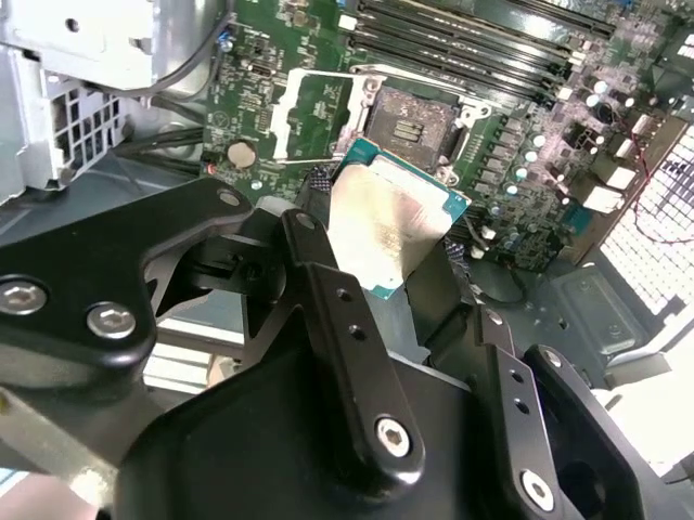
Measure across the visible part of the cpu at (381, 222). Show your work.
True span ≈ 4.1 cm
Opposite edges: (330, 192), (429, 251)
Span in pixels = sqrt((429 - 330)^2 + (251 - 192)^2) = 115 px
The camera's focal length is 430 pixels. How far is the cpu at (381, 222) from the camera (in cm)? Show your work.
Depth = focal length * true span / span in pixels = 430 * 4.1 / 115 = 15.3 cm
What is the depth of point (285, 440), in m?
0.062
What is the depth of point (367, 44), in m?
0.277
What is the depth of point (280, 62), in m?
0.287
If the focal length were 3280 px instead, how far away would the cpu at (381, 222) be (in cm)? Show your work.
Depth = focal length * true span / span in pixels = 3280 * 4.1 / 115 = 116.9 cm
